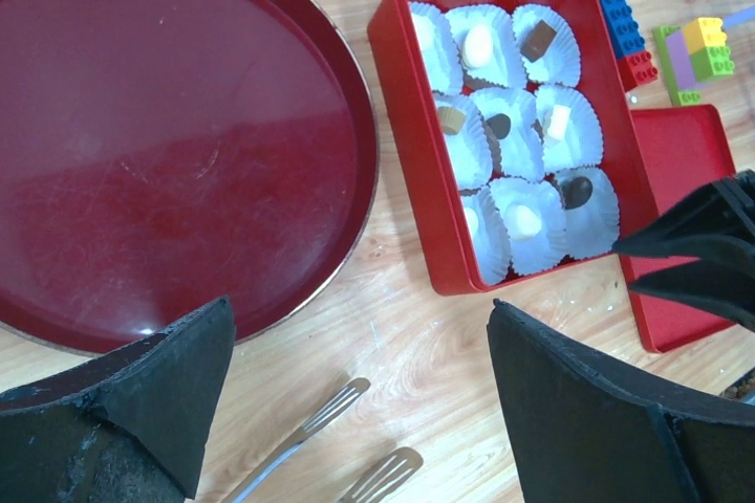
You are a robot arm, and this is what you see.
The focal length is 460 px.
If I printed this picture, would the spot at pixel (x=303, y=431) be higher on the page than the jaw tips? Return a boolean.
False.
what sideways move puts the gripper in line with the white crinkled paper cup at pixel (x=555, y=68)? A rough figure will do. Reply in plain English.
It comes to 18 cm right.
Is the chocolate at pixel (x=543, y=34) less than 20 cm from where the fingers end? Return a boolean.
false
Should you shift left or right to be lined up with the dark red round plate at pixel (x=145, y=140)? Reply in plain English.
Left!
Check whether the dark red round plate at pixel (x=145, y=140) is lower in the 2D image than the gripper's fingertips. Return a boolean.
False.
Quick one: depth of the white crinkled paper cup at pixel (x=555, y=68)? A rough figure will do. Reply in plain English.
Approximately 43 cm.
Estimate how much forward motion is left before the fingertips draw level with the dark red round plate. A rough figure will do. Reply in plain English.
18 cm ahead.
